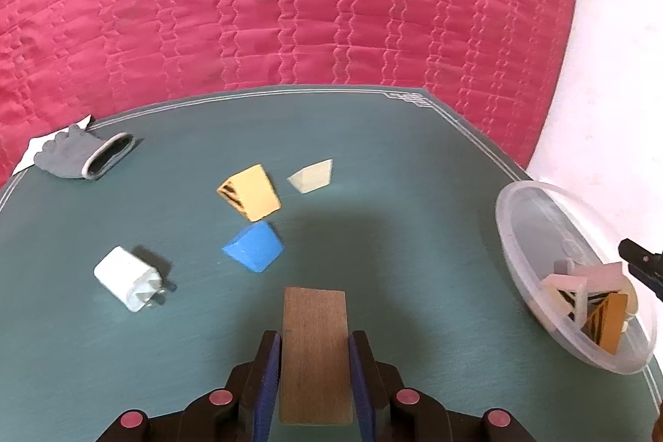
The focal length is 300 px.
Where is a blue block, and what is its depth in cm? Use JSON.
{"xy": [256, 245], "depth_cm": 20.6}
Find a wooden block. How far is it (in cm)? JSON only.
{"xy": [314, 370], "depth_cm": 11.0}
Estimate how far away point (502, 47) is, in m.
0.475
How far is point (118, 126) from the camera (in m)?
0.364
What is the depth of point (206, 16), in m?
0.344
